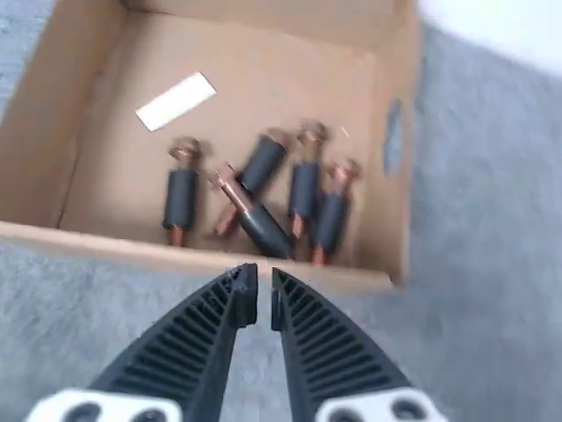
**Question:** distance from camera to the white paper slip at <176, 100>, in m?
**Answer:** 0.267

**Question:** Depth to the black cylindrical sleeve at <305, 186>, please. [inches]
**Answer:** 9.5

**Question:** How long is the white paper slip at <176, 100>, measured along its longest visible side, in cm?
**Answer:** 5.3

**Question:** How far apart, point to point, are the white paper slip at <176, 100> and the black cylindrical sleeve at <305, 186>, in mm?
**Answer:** 108

